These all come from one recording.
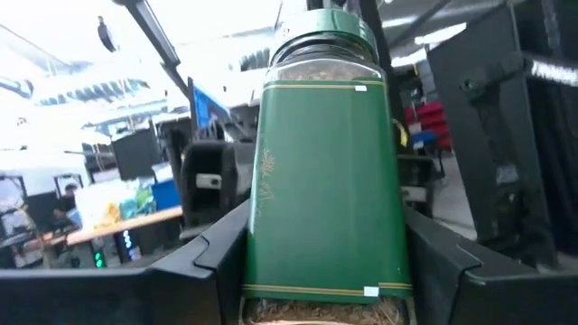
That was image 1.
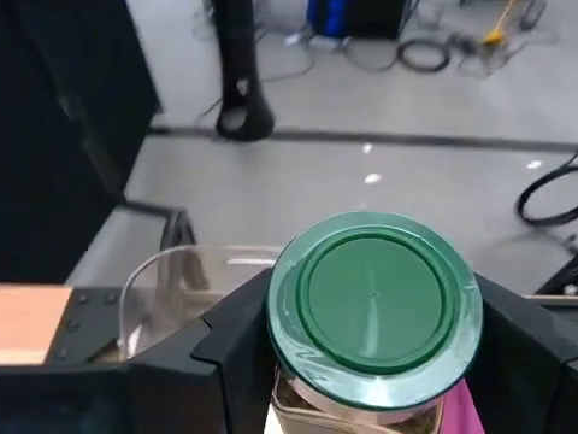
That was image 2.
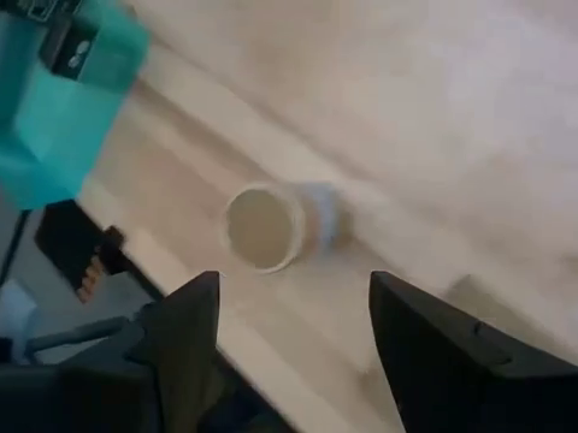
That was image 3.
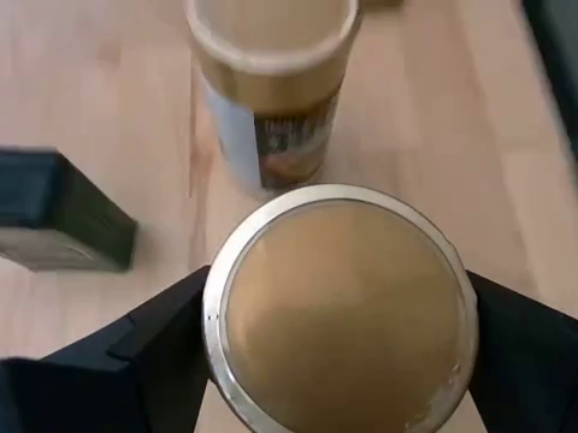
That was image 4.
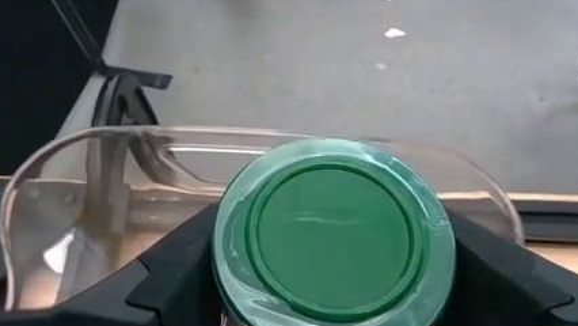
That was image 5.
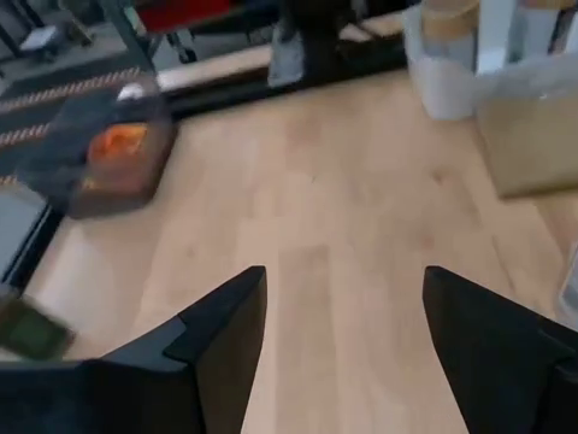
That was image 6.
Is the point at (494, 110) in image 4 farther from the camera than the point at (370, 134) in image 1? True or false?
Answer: true
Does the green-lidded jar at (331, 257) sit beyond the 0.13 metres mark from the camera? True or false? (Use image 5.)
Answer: false
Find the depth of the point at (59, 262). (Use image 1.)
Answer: 3.89 metres
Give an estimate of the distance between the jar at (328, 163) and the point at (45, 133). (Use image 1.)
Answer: 5.38 metres
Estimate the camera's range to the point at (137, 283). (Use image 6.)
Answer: 0.41 metres
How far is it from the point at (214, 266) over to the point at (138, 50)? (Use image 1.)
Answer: 4.44 metres
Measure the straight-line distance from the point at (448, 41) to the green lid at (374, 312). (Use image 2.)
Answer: 2.55 metres
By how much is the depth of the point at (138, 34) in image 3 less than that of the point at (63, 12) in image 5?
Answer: 0.79 metres
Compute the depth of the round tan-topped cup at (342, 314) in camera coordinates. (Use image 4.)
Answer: 0.08 metres
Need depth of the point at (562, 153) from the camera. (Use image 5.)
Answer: 1.22 metres
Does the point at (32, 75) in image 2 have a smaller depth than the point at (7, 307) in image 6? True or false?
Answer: false
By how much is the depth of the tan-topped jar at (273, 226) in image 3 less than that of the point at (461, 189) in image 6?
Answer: 0.13 metres
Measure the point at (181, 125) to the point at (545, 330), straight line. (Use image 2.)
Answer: 1.86 metres
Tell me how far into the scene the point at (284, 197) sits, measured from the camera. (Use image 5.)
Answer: 0.08 metres
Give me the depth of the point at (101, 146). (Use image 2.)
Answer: 1.33 metres
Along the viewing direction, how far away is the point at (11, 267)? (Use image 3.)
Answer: 1.90 metres
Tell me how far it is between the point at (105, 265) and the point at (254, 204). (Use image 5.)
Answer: 0.18 metres
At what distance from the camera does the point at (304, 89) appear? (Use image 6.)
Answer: 0.57 metres
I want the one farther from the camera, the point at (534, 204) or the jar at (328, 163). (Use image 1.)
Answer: the point at (534, 204)
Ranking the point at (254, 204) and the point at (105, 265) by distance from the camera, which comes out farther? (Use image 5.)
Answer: the point at (105, 265)
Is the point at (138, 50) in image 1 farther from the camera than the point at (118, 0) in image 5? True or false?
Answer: true
